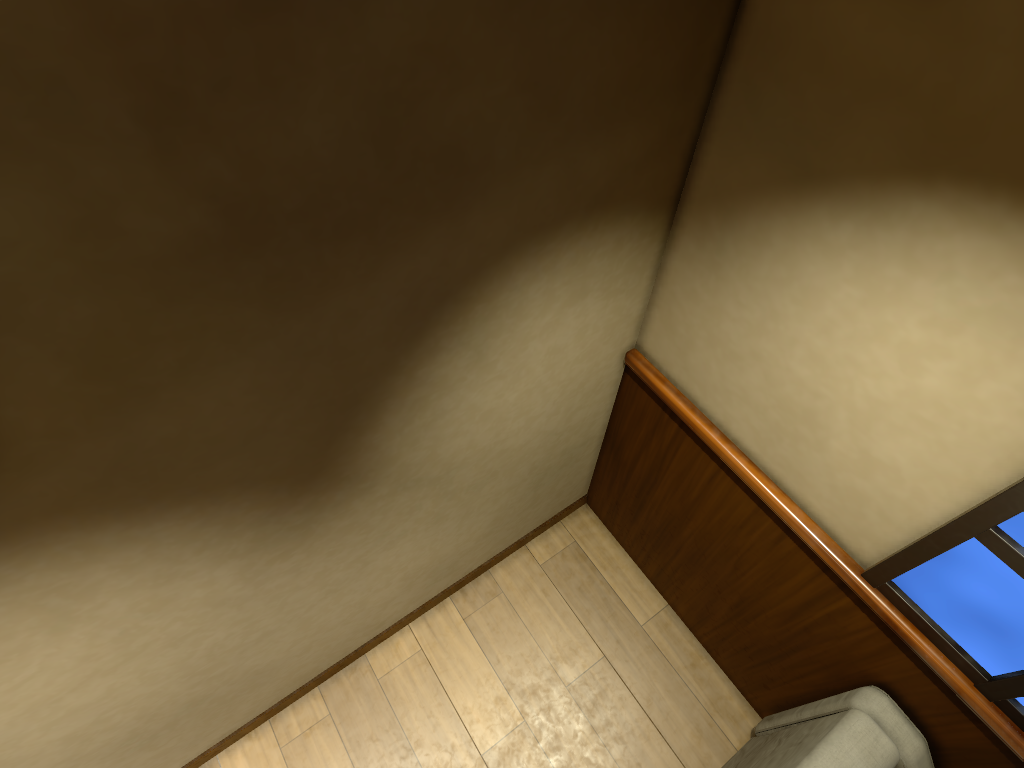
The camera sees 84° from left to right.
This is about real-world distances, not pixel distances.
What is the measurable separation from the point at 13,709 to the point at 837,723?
186.9 cm

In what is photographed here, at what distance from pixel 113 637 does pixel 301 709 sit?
1216 millimetres

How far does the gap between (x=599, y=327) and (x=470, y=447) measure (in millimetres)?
482

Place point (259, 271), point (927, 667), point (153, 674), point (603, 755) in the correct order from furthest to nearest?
point (603, 755) > point (153, 674) > point (927, 667) > point (259, 271)

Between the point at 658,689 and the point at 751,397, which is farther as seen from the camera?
the point at 658,689

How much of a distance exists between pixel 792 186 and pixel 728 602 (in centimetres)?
147.6

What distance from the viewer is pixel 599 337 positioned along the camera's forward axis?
5.163ft

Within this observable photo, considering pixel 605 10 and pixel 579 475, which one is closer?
pixel 605 10

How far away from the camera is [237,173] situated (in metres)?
0.69

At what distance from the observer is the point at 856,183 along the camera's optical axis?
0.96 meters

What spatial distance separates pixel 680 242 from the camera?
138.1cm

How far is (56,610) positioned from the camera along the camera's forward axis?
41.18 inches

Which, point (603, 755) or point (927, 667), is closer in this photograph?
point (927, 667)

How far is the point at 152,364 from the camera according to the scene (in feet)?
2.63

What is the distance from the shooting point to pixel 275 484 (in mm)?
1170

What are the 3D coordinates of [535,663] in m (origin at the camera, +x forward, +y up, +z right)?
(2.301, -1.127, 0.095)

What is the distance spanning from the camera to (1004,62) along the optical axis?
0.73 metres

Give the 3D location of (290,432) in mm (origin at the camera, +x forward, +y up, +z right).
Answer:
(1082, -92, -420)

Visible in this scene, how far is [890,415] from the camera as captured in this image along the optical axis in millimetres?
1119

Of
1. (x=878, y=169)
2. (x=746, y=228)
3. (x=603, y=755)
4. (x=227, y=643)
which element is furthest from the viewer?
(x=603, y=755)

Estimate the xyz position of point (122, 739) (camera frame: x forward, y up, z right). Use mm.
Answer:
(1581, -985, -1079)

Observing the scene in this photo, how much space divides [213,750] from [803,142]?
2578mm

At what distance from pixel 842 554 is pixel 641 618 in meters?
1.19
